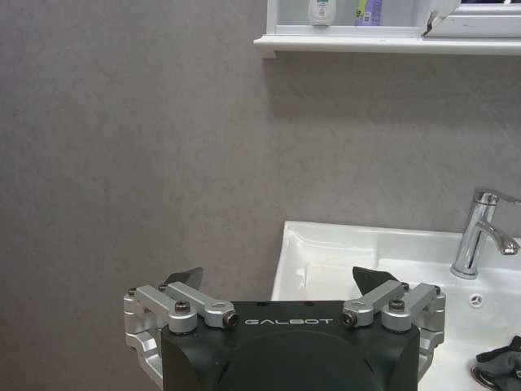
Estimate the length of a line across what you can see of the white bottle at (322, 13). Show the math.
Actual size ≈ 4.6 cm
Edge pixels: (308, 13), (334, 13)
Size in pixels = 334 − 308 = 26 px
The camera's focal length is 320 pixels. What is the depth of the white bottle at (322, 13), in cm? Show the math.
Distance = focal length × actual size ÷ size in pixels = 320 × 4.6 ÷ 26 = 56.6 cm
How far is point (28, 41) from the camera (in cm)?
71.4
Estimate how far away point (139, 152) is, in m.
0.767
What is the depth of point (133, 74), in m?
0.715
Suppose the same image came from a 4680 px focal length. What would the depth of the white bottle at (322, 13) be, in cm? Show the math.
Distance = focal length × actual size ÷ size in pixels = 4680 × 4.6 ÷ 26 = 828.0 cm
